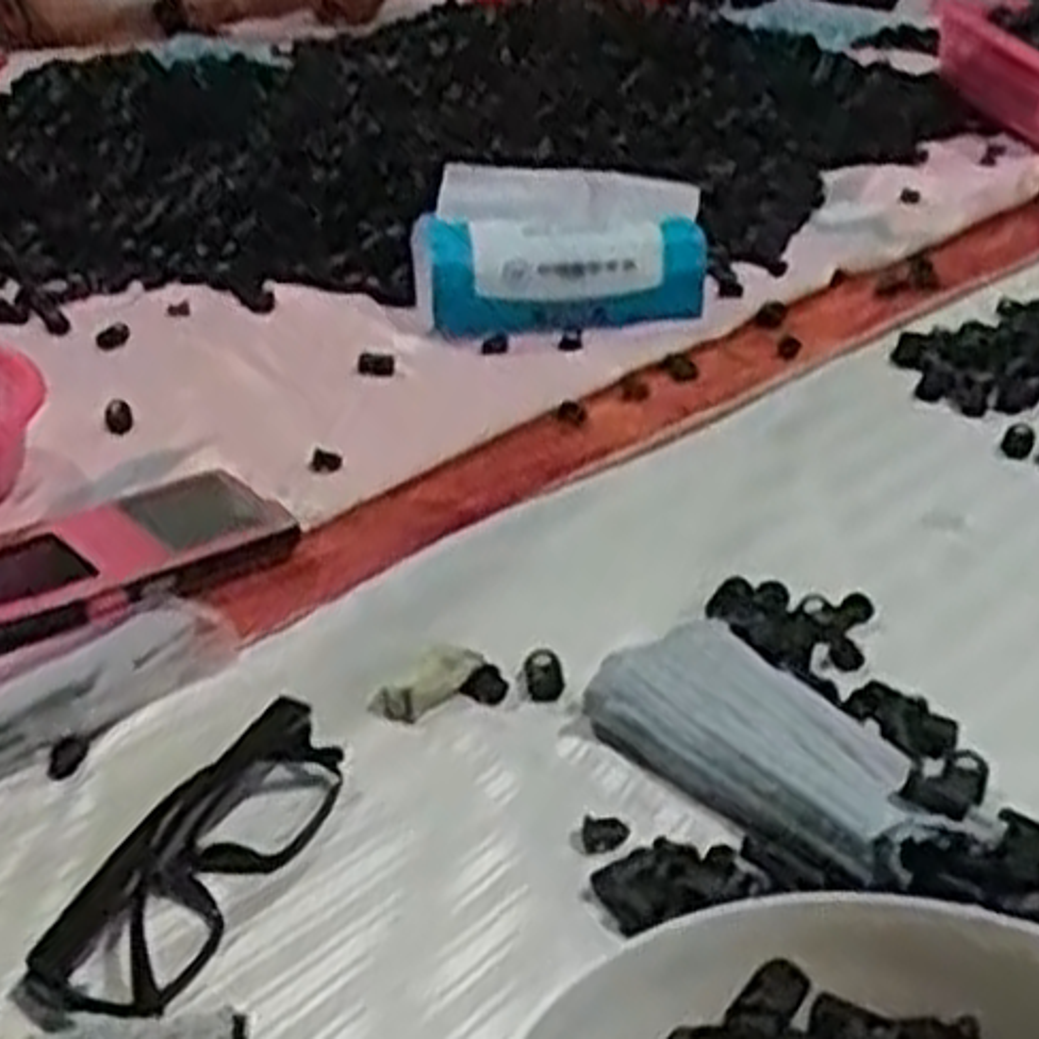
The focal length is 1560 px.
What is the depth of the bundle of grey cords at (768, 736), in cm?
49.4
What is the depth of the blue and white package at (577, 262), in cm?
89.8
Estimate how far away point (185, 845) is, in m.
0.45
